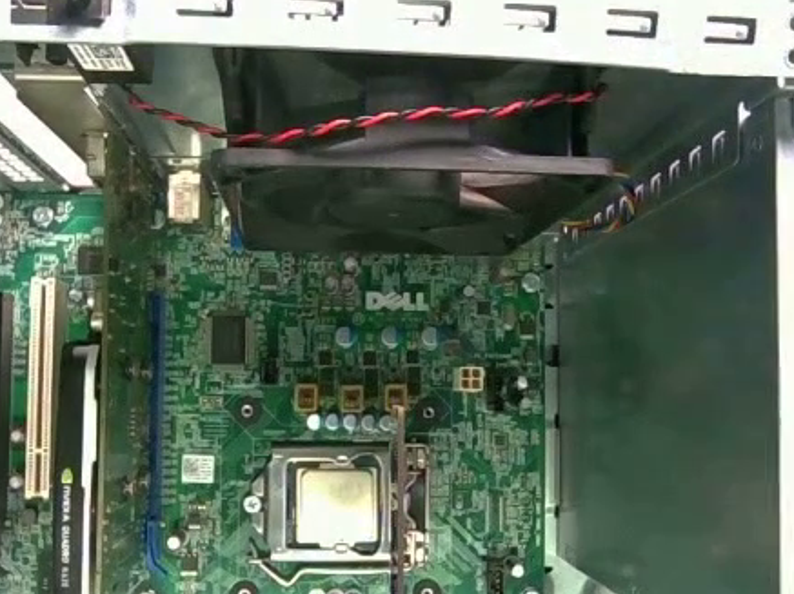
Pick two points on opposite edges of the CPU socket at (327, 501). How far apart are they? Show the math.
Physical size ≈ 4.8 cm
Edge pixels: (327, 445), (327, 564)
Size in the image = 564 - 445 = 119 px
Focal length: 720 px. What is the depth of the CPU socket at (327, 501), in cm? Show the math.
Depth = focal length · physical size / size in the image = 720 · 4.8 / 119 = 29.0 cm
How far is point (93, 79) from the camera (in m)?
0.165
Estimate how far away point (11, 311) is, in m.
0.289
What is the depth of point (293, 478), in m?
0.293
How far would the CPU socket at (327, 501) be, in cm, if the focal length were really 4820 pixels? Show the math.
Depth = focal length · physical size / size in the image = 4820 · 4.8 / 119 = 194.4 cm
